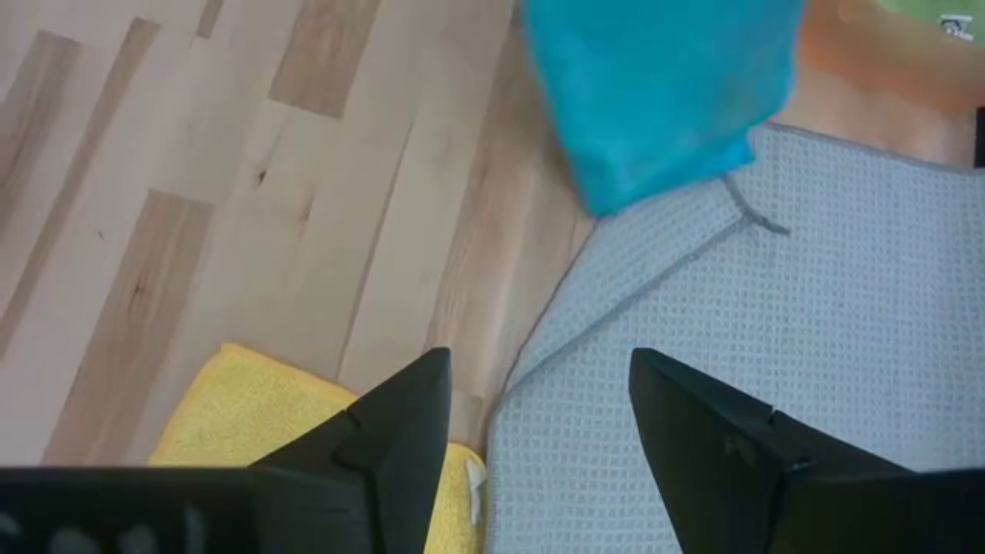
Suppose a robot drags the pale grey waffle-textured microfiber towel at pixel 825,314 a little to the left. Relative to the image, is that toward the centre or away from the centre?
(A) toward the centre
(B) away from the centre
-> A
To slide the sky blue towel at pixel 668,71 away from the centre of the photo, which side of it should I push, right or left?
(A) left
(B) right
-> A
